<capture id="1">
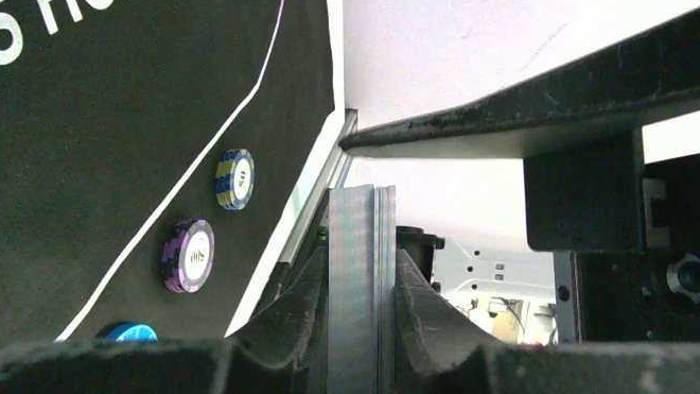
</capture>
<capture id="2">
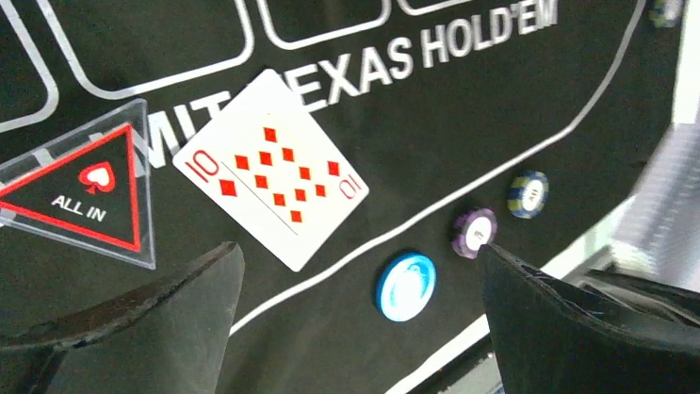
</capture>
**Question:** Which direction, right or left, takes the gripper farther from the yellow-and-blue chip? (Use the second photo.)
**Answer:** left

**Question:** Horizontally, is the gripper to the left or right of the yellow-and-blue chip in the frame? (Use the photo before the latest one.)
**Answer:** right

